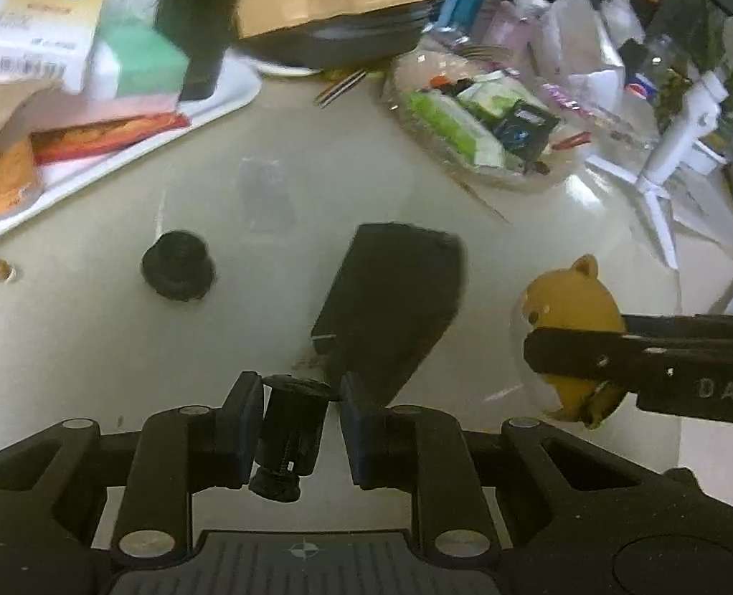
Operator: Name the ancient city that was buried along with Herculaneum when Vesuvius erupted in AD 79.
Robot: Pompeii
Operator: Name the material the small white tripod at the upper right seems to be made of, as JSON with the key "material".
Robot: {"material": "plastic"}
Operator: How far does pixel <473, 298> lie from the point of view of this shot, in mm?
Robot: 373
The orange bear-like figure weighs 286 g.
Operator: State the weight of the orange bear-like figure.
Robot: The orange bear-like figure weighs 286 g.
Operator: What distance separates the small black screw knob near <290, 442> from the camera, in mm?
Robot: 139
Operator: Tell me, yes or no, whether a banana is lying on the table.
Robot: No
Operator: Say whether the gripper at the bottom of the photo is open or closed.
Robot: Partly open
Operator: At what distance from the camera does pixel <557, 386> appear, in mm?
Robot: 194
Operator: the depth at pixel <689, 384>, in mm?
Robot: 145
